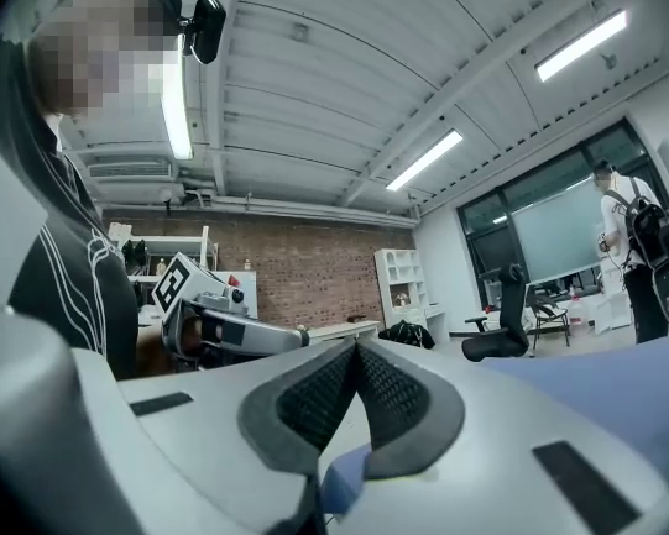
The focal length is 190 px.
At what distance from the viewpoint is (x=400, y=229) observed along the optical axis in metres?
3.996

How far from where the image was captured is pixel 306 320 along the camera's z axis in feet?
9.060

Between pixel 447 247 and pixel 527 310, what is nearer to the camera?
pixel 527 310

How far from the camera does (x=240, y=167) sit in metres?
2.155

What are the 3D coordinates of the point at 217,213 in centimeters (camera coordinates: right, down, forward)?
(-177.4, -77.2, 252.8)

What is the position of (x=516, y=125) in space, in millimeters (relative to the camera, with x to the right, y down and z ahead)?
(2402, -1885, 1360)

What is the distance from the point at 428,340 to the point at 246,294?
192.0cm

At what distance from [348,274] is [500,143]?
3.281 metres

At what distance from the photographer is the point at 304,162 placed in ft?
7.179

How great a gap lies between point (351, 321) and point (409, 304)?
1266 mm

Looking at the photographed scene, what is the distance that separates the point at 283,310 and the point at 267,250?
0.916 m

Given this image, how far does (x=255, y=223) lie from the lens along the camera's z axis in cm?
275.1

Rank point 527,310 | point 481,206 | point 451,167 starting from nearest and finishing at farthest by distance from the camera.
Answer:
1. point 527,310
2. point 451,167
3. point 481,206

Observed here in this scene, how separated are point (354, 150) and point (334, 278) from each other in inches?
77.24

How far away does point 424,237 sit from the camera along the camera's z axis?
12.422 ft

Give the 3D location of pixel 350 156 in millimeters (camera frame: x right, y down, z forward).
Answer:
(184, -1456, 2185)

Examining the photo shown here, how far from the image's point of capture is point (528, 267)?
7.051 feet

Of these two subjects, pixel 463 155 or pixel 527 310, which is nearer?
pixel 527 310

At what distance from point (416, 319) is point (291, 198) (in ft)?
9.509

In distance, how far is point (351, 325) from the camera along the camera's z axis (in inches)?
104.27

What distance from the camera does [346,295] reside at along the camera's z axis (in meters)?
3.119

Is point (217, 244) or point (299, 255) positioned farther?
point (299, 255)

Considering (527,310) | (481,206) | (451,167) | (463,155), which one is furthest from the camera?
(481,206)
